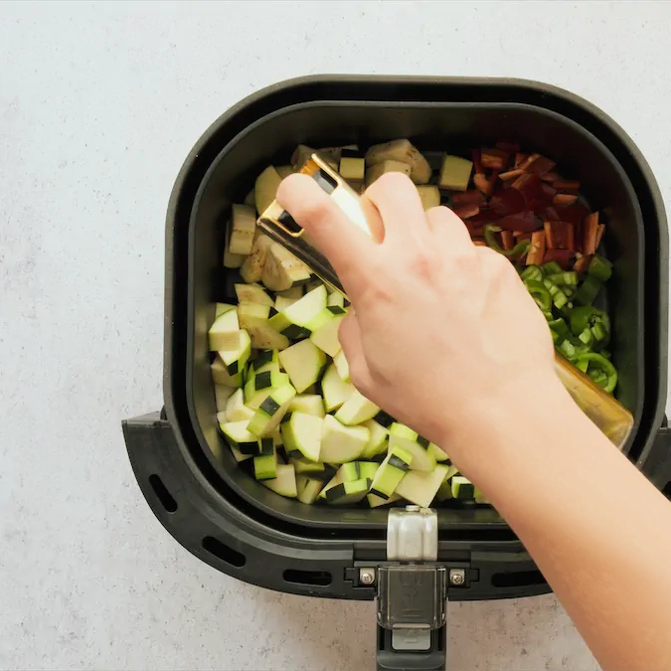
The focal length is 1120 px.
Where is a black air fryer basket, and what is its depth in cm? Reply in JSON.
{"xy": [362, 534], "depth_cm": 53.7}
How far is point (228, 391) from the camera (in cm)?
58.0
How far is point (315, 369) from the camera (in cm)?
57.8
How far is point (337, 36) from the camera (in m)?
0.649
